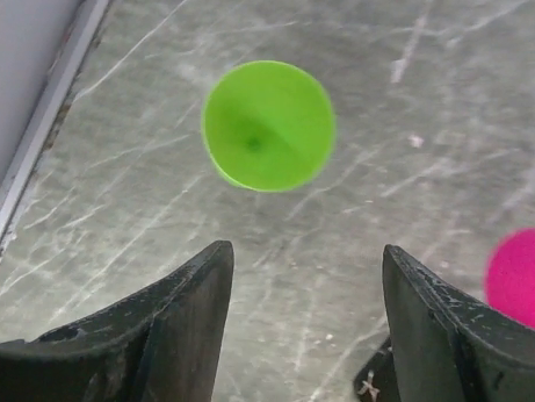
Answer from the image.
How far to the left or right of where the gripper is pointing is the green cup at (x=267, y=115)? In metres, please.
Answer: 0.035 metres left to line up with the green cup at (x=267, y=115).
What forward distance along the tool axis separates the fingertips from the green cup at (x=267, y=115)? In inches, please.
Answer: About 6.9 inches.
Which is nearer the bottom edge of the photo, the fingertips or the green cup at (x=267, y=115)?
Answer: The fingertips are closer to the bottom edge than the green cup at (x=267, y=115).
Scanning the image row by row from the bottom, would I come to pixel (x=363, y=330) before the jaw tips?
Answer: Yes.
